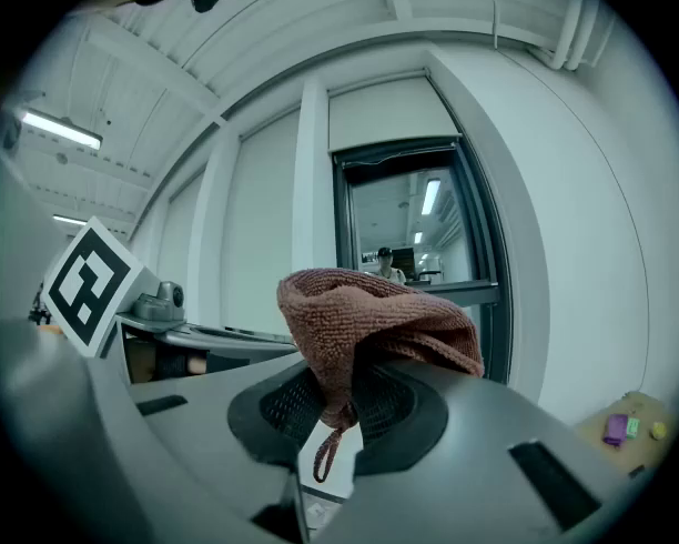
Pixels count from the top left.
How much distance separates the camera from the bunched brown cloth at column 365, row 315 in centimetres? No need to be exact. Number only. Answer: 7
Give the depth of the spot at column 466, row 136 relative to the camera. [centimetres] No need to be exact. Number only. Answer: 58
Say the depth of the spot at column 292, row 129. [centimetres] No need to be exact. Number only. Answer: 98
